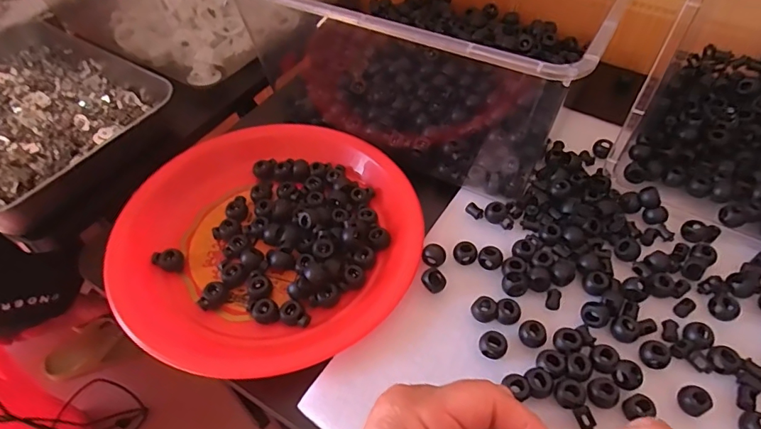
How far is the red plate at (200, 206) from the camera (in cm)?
36.8
